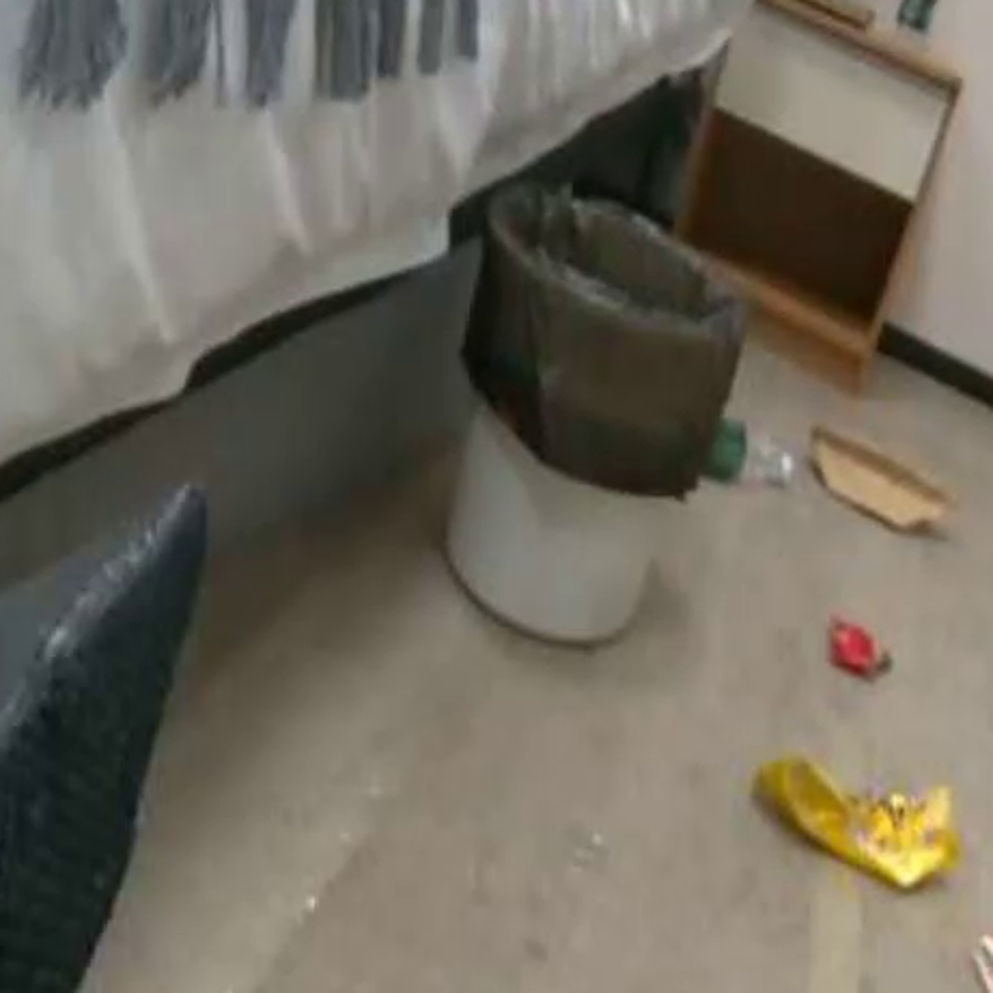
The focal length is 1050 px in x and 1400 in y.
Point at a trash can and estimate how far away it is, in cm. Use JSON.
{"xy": [604, 343], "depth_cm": 84.9}
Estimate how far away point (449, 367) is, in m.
1.152
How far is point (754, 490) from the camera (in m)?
1.389
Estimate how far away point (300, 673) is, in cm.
81.4
